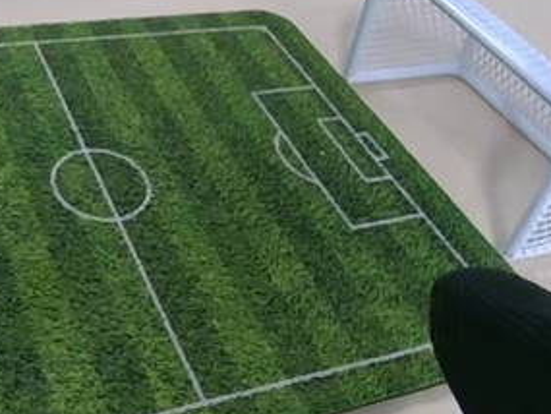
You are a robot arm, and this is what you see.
- point <4, 372> range from camera: 184mm
- deeper object, point <140, 266> vs point <406, 16>: point <406, 16>
- depth difference (point <211, 88> farther than point <341, 387>): 94mm
- lens-to-point <397, 198> distance: 276mm
